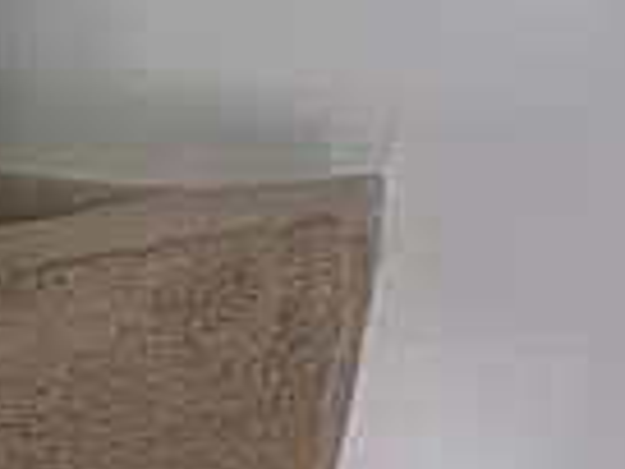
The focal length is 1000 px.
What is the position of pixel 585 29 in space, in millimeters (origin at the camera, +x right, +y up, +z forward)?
(79, 59, 288)

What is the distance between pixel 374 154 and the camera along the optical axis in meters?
0.273

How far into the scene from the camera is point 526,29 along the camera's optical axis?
0.919 feet

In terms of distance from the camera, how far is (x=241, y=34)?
249mm

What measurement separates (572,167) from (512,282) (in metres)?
0.039

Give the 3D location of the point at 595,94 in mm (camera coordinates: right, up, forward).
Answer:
(84, 42, 295)

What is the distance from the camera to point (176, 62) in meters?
0.245

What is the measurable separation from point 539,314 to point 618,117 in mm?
65

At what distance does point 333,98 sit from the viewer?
264 mm

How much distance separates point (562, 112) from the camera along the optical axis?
0.293 m

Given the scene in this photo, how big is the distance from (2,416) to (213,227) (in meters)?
0.071

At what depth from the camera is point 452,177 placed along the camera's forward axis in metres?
0.284

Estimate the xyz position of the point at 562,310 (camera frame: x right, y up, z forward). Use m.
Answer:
(0.079, -0.024, 0.314)

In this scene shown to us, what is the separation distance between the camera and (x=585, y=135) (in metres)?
0.298

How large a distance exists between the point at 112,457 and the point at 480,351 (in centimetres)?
11.5

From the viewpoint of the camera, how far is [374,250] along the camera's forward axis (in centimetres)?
27.8

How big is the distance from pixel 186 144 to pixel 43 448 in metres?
0.086

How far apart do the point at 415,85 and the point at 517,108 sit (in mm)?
34
